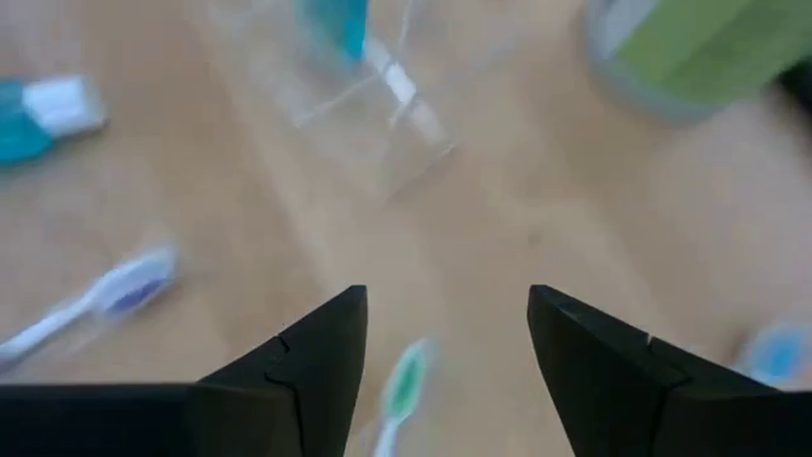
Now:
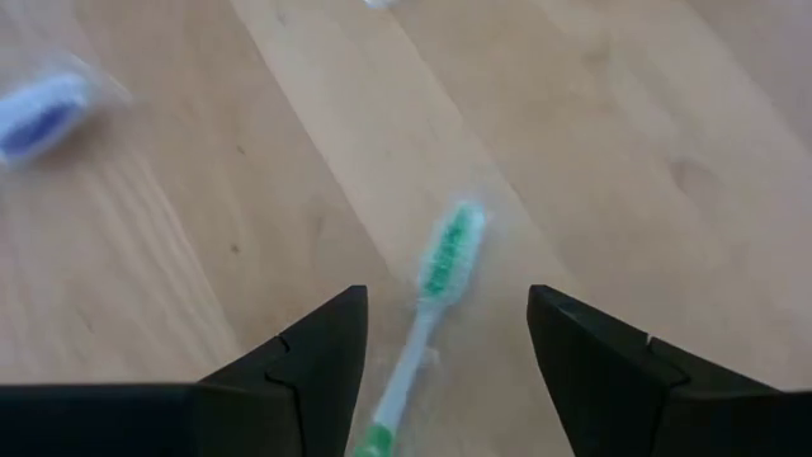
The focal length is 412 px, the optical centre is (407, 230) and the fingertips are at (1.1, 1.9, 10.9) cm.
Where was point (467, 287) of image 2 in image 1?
[421, 407]
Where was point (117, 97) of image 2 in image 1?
[190, 265]
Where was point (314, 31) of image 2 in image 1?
[338, 211]
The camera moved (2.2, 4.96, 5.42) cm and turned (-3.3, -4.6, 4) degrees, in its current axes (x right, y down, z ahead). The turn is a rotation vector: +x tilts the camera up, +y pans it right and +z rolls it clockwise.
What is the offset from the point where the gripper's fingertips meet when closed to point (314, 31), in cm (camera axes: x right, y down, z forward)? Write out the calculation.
In image 1: (338, 211)
Lens distortion: small
Without the rotation = (338, 211) rotated by (3.3, 4.6, -4) degrees = (369, 191)
Disparity in y = 191 - 31 = 160 px
Pixels from centre = 191 - 230 = -39 px
Depth = (focal length * move down - pixels from centre * move ahead) / disparity = (412 * 4.96 - (-39) * 5.42) / 160 = (2043.52 - (-211.38)) / 160 = 2254.9 / 160 = 14.1 cm
Right of the camera = (x - centre x) * depth / focal length = (314 - 407) * 14.1 / 412 = -3.2 cm
Down from the camera = (y - centre y) * depth / focal length = (31 - 230) * 14.1 / 412 = -6.8 cm
Offset = (right, down, depth) - fingertips = (-3.2, -6.8, 14.1) - (1.1, 1.9, 10.9) = (-4.3, -8.7, 3.2) cm
If I closed now, would that point be between the fingertips? no
